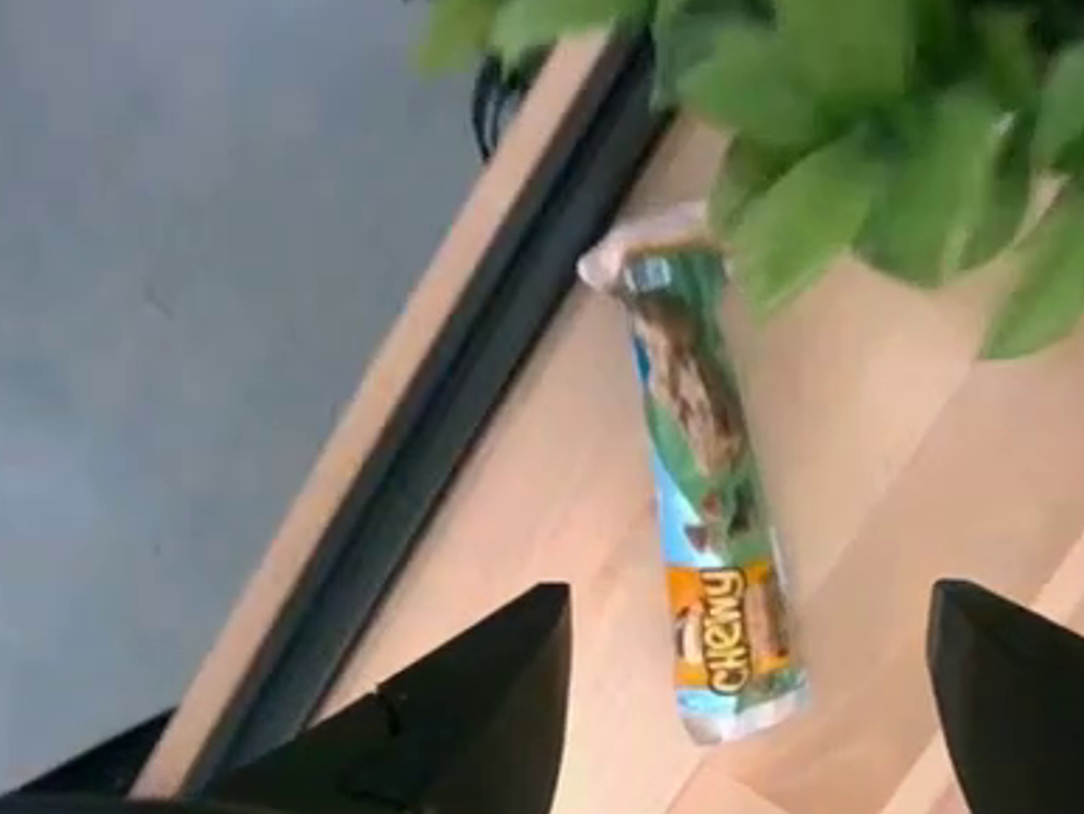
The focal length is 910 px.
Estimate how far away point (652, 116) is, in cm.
22.9
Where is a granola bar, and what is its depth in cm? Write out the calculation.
Position in the image: (711, 489)
Edges: (640, 220), (755, 732)
Size in the image = sqrt((755 - 640)**2 + (732 - 220)**2) = 525 px
True size ~ 13.2 cm
Distance from the camera = focal length * true size / size in the image = 910 * 13.2 / 525 = 22.9 cm
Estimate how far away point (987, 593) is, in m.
0.10
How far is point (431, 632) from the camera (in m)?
0.25
